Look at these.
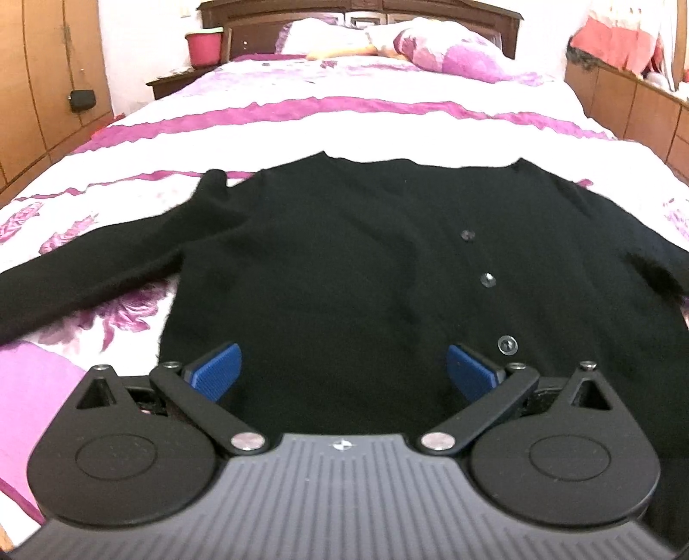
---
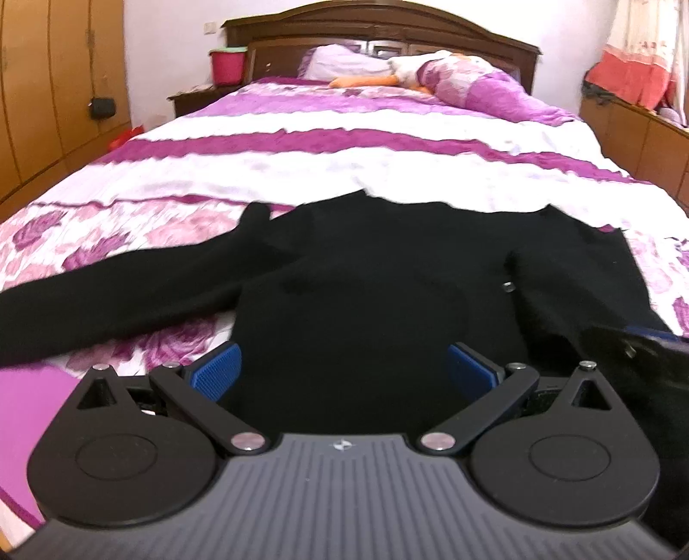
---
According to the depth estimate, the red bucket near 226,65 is 162.3 cm from the camera.
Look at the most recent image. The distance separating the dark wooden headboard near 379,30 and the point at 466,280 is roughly 204.9 cm.
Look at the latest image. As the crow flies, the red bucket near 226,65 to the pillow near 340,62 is 71.5 cm.
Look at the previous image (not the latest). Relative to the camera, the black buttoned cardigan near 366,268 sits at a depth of 22.9 cm.
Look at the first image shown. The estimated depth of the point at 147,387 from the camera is 8.2 cm.
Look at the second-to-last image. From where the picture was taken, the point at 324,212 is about 28.0 cm away.
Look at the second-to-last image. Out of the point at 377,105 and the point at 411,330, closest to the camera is the point at 411,330.
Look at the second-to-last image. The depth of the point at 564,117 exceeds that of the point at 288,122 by 19.4 cm.
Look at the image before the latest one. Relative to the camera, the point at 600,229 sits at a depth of 27.2 cm.
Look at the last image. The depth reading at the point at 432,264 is 28.2 cm.
